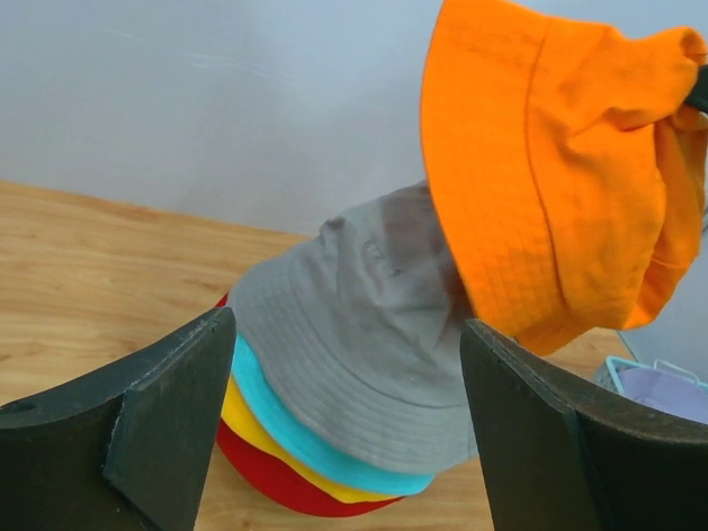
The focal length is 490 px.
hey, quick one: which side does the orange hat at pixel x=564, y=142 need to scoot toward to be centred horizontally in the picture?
Left

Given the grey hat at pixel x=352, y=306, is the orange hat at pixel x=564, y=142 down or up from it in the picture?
Up

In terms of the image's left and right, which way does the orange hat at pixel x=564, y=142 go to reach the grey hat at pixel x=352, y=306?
Left

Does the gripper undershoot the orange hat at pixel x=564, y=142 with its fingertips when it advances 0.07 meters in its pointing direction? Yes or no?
Yes

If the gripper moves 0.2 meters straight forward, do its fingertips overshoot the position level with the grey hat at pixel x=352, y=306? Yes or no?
Yes

